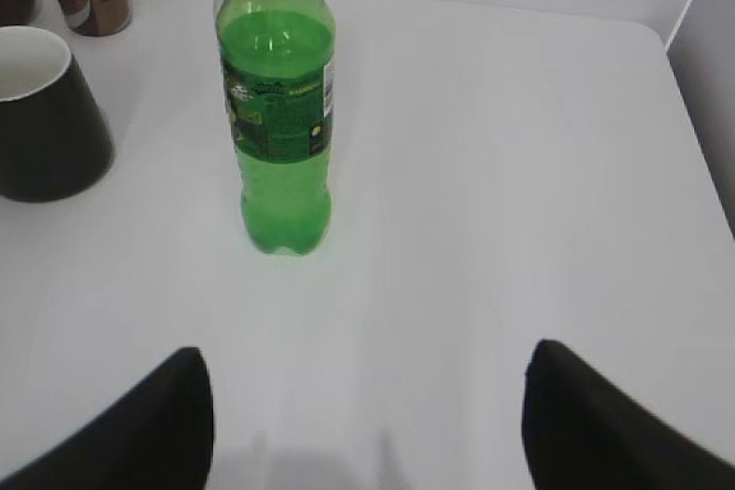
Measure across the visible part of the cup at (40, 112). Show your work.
Real size ≈ 11.1 cm
Opposite edges: (40, 29), (40, 200)
Size in the image = 200 - 29 = 171 px
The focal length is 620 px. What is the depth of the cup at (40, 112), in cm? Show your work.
Depth = focal length · real size / size in the image = 620 · 11.1 / 171 = 40.2 cm
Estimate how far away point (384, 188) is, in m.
0.458
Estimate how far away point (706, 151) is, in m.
0.558
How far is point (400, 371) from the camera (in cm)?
37.0
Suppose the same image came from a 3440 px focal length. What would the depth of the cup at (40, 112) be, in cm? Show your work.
Depth = focal length · real size / size in the image = 3440 · 11.1 / 171 = 223.3 cm
